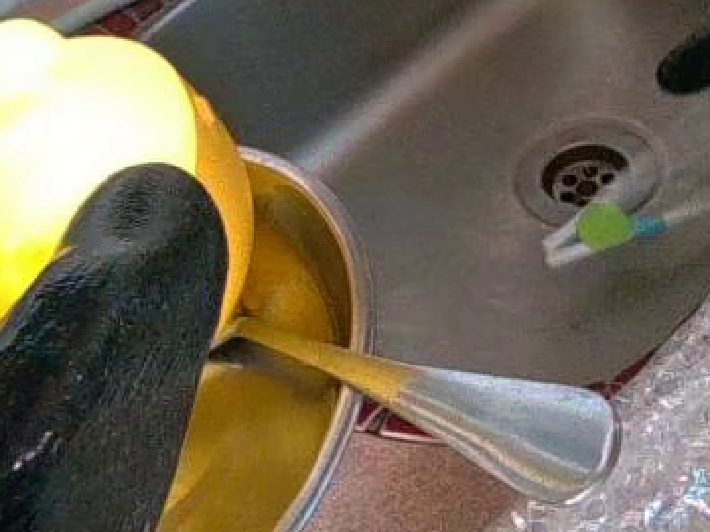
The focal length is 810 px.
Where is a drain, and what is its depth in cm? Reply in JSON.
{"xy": [580, 158], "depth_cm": 48.2}
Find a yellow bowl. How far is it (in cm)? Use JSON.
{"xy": [36, 113], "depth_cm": 23.9}
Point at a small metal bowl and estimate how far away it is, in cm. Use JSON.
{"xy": [269, 428], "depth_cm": 20.2}
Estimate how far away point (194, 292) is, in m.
0.09
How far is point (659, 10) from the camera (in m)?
0.54
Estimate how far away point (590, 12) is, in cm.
56.1
